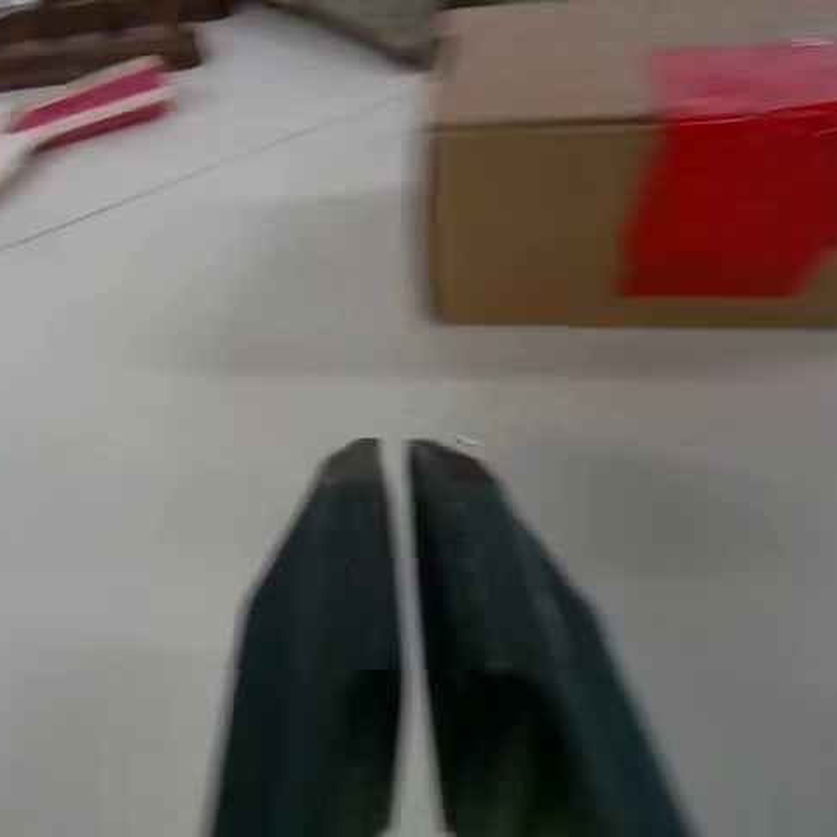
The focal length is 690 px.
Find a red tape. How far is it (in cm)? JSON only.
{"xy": [776, 140], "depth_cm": 15.4}
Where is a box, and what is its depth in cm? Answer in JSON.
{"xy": [548, 112], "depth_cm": 16.3}
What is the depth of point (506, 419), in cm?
17.4
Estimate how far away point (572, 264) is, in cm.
18.3
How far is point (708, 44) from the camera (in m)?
0.184
